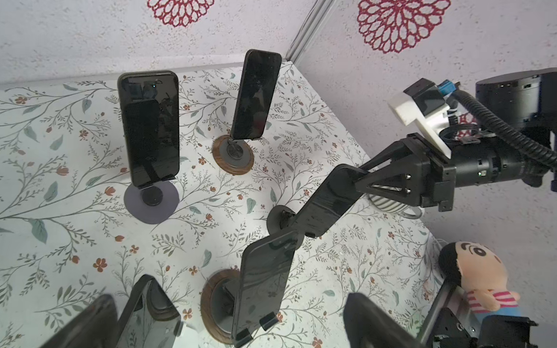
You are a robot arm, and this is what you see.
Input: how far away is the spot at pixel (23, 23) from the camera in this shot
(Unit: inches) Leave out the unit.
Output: 12.3
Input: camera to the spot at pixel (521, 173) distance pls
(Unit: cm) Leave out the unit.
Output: 34.8
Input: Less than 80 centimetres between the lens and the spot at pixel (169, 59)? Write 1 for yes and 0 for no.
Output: 1
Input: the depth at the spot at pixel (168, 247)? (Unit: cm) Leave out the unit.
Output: 35.3
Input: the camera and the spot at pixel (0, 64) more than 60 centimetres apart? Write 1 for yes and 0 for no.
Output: 0
